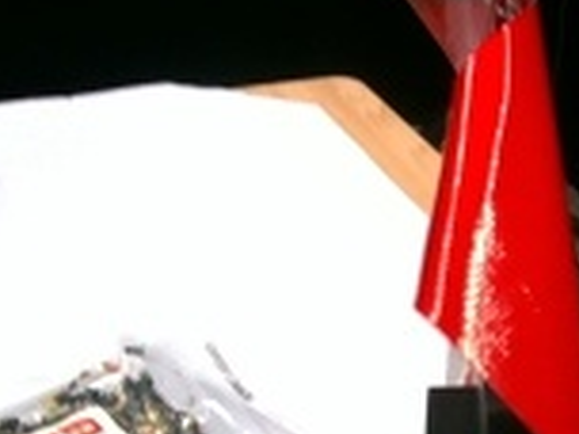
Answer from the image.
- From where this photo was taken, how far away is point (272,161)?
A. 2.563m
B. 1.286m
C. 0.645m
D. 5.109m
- C.
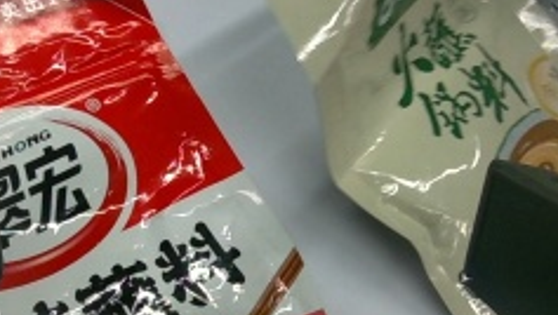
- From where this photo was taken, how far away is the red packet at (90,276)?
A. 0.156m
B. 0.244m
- A.
